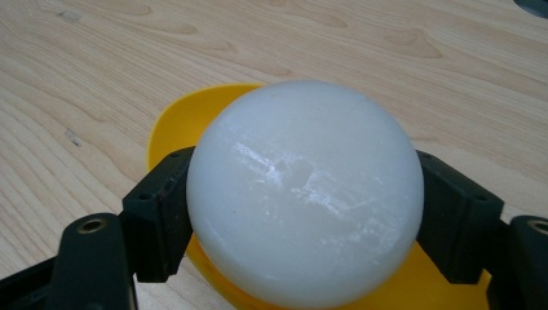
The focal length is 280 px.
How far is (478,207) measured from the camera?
6.6 cm

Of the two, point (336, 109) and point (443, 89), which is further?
point (443, 89)

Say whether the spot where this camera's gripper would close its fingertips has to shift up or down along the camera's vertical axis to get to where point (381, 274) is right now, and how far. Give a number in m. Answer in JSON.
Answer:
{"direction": "down", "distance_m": 0.021}

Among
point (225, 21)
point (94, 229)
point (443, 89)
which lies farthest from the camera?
point (225, 21)

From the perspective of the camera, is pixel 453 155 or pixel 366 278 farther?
pixel 453 155

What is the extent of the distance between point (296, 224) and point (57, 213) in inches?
6.31

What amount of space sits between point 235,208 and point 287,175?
1.5cm

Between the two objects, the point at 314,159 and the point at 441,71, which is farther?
the point at 441,71

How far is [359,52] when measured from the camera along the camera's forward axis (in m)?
0.19

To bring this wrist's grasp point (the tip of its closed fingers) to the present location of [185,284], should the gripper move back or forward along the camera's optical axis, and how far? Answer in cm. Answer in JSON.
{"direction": "forward", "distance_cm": 2.5}

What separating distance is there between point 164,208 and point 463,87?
0.19 meters

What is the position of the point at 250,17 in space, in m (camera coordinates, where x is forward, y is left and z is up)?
(0.216, 0.018, 0.106)

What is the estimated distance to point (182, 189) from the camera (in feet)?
0.26

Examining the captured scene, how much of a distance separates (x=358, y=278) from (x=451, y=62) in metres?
0.18

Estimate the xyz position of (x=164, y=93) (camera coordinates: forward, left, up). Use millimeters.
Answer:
(191, 74, 42)

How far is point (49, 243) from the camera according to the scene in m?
0.15

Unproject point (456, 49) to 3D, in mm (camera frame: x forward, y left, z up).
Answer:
(186, -122, 70)

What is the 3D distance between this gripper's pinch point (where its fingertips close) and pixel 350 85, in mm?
94

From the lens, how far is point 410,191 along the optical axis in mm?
70

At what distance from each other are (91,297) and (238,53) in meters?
0.18

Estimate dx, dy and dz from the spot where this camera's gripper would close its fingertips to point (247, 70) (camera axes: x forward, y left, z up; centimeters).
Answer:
(8.1, 2.7, 6.5)

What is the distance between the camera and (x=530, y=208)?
139 mm

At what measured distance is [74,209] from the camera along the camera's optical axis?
0.16 metres

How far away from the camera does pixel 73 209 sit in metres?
0.16

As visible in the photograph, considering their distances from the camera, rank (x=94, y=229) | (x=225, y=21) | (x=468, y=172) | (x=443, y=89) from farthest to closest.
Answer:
(x=225, y=21)
(x=443, y=89)
(x=468, y=172)
(x=94, y=229)

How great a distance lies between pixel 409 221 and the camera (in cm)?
6.8

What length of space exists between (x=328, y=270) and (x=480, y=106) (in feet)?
0.53
